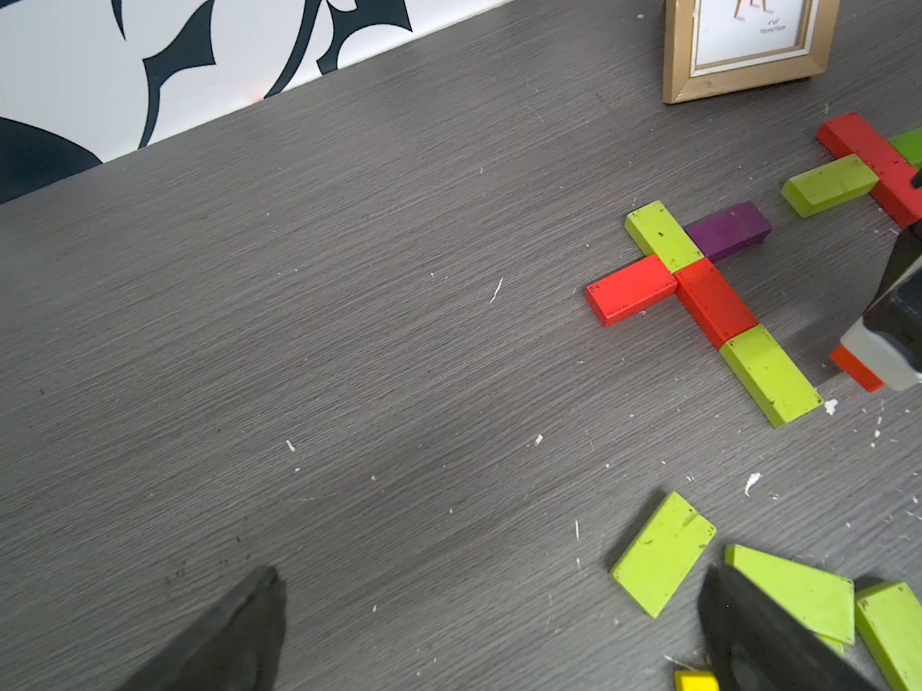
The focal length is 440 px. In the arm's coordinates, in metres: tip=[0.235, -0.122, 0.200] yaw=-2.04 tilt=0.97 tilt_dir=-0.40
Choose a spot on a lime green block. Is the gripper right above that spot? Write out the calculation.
Lime green block: at (671, 542)
Where the gripper would land: (518, 599)
Offset right in the picture: about 0.089 m
Offset up in the picture: about 0.026 m
Picture right, in the arm's axes = (cos(yaw), sin(yaw)) = (cos(-2.04), sin(-2.04)) = (-0.452, -0.892)
Picture up, in the arm's axes = (-sin(yaw), cos(yaw)) = (0.892, -0.452)
Move = offset right * picture right + offset up * picture up = 0.089 * (-0.452, -0.892) + 0.026 * (0.892, -0.452) = (-0.017, -0.091) m
Target = tip + move = (0.235, -0.122) + (-0.017, -0.091) = (0.218, -0.213) m
Length of the move = sqrt((-0.017)^2 + (-0.091)^2) = 0.093 m
Lined up (within 0.02 m)? 0.093 >= 0.02, so no
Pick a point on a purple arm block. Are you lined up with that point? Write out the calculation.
Purple arm block: at (732, 229)
Where the gripper would land: (518, 599)
Offset right in the picture: about 0.171 m
Offset up in the picture: about 0.230 m
Picture right, in the arm's axes = (cos(yaw), sin(yaw)) = (cos(-2.04), sin(-2.04)) = (-0.452, -0.892)
Picture up, in the arm's axes = (-sin(yaw), cos(yaw)) = (0.892, -0.452)
Move = offset right * picture right + offset up * picture up = 0.171 * (-0.452, -0.892) + 0.230 * (0.892, -0.452) = (0.128, -0.256) m
Target = tip + move = (0.235, -0.122) + (0.128, -0.256) = (0.363, -0.378) m
Length of the move = sqrt(0.128^2 + (-0.256)^2) = 0.286 m
Lined up (within 0.02 m)? 0.286 >= 0.02, so no
